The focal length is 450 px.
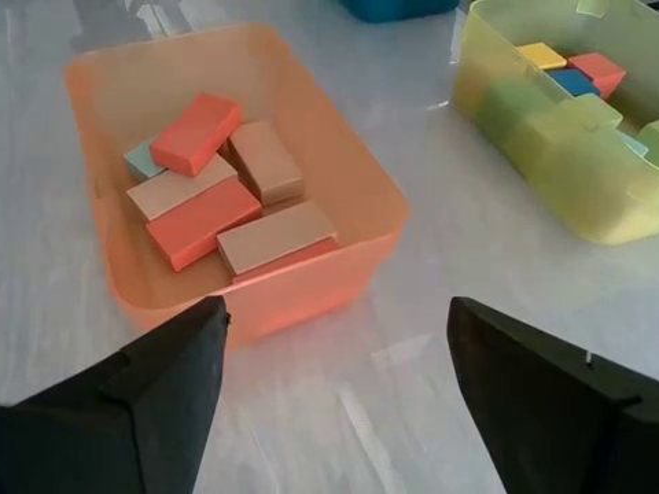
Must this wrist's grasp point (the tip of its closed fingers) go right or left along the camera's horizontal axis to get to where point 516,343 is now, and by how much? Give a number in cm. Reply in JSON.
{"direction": "right", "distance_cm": 3.2}

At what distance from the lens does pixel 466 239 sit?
0.909 ft

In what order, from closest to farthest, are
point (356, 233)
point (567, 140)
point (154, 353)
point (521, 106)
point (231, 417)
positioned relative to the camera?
1. point (154, 353)
2. point (231, 417)
3. point (356, 233)
4. point (567, 140)
5. point (521, 106)

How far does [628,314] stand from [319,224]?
0.574 ft

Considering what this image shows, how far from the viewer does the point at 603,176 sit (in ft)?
0.834

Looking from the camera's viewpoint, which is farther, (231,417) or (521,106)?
(521,106)

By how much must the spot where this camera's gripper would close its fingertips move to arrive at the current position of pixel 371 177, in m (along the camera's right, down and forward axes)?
(0.018, -0.051, 0.106)

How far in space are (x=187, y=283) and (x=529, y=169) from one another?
0.757 ft

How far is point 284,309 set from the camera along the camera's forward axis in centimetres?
20.3

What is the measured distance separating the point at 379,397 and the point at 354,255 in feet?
0.243

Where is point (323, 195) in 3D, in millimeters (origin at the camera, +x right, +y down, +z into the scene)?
(-4, -30, 265)

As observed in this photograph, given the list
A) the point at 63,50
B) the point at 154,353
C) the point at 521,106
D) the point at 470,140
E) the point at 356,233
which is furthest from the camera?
the point at 63,50

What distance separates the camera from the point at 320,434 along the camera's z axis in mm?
200

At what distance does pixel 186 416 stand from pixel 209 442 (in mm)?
132

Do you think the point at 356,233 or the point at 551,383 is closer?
the point at 551,383

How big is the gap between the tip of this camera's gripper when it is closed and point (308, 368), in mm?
116

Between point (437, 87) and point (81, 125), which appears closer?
point (81, 125)

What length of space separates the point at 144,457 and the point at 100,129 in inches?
9.78

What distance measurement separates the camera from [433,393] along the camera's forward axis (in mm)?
217

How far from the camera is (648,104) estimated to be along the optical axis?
346 millimetres

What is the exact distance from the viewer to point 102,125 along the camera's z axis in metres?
0.261

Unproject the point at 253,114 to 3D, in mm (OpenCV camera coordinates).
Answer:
(-53, -91, 304)

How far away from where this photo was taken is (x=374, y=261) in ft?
0.660

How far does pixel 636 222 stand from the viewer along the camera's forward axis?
0.263m

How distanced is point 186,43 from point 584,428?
10.91 inches

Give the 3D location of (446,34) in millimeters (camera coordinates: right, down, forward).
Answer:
(109, -198, 426)

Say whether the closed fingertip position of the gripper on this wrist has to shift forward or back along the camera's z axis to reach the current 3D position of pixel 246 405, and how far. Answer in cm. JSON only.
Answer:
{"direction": "forward", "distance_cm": 9.4}
